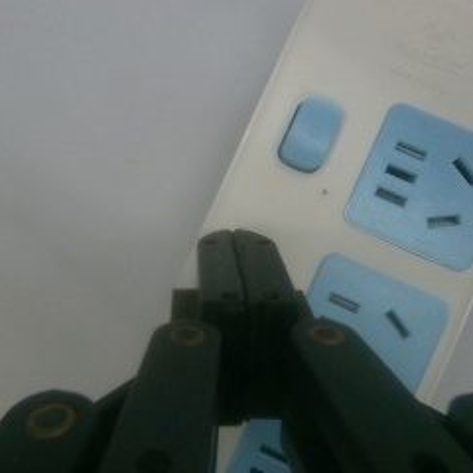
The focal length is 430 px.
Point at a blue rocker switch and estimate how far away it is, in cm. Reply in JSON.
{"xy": [310, 133], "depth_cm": 11.0}
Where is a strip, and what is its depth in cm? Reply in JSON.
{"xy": [408, 198], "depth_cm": 10.8}
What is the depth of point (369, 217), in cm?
10.9
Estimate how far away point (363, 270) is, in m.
0.109
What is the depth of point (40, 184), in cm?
14.7
